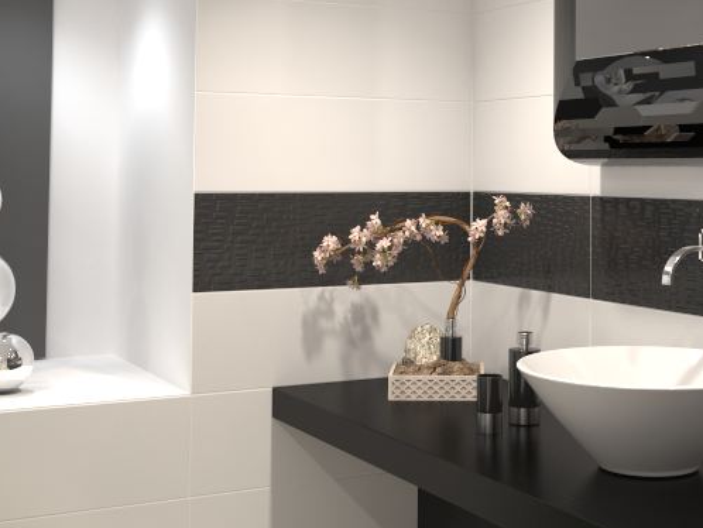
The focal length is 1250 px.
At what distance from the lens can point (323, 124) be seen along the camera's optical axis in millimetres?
3700

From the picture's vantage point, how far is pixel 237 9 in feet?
11.7

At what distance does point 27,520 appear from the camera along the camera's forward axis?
344 cm

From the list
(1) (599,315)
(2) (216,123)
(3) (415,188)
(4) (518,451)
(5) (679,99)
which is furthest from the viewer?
(3) (415,188)

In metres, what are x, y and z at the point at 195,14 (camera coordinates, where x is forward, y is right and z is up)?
(3.53, -0.44, 0.70)

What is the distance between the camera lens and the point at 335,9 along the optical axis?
369 centimetres

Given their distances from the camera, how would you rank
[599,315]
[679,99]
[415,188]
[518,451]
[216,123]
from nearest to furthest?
[679,99] < [518,451] < [599,315] < [216,123] < [415,188]

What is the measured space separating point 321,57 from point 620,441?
164 cm

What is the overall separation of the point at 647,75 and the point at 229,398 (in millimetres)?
1578

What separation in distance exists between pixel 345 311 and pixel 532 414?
2.77 feet

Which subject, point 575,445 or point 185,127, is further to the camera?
point 185,127

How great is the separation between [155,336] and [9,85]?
0.97 meters

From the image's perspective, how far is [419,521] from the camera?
3.91 m

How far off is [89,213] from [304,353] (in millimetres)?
1021

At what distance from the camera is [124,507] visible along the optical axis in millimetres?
3544

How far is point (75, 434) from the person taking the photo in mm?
3473

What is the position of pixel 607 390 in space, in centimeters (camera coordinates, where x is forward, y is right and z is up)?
(241, 49, -24)

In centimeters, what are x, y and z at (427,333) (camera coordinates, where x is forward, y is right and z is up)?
(359, 22, -20)

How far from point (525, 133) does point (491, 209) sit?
11.8 inches

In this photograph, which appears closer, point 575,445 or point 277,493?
point 575,445

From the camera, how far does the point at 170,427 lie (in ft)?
11.7

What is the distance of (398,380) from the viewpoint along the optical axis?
3.47 m

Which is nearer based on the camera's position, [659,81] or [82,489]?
[659,81]
